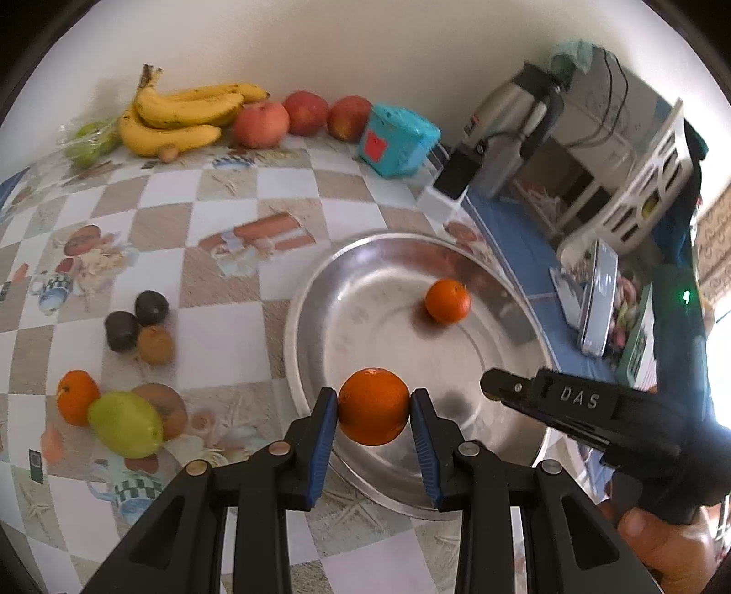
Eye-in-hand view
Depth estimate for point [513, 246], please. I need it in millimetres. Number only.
374

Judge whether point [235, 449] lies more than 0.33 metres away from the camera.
No.

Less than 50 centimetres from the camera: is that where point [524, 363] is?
Yes.

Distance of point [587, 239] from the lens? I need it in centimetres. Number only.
39.7

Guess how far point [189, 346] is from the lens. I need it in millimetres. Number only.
164

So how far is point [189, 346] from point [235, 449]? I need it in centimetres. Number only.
7.7

